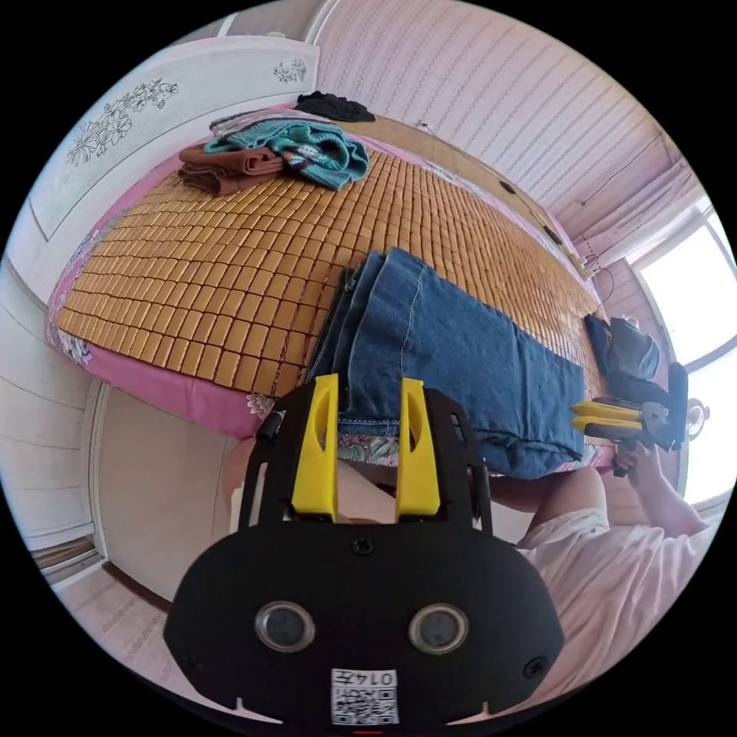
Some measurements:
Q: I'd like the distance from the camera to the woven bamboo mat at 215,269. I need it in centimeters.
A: About 23.9 centimeters
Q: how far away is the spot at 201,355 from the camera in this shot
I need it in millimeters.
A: About 210 millimeters
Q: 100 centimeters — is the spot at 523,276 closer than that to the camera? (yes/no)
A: Yes
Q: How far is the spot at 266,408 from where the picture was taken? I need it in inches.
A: About 9.0 inches
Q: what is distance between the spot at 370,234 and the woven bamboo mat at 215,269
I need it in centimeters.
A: About 26.3 centimeters
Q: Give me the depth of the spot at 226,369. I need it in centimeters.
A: About 21.6 centimeters
